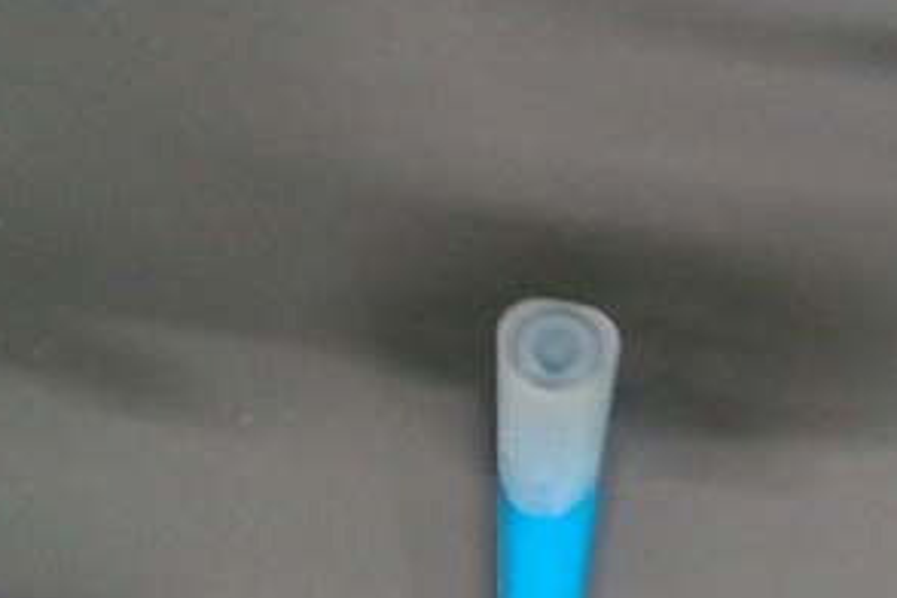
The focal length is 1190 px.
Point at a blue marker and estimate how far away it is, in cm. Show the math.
Pixel: (547, 504)
Edges: (498, 506), (599, 506)
Apparent size = 599 − 498 = 101 px
Actual size ≈ 1.6 cm
Depth = focal length × actual size ÷ apparent size = 1190 × 1.6 ÷ 101 = 18.9 cm
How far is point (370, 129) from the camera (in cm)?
13.2
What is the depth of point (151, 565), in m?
0.251
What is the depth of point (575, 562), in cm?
20.2
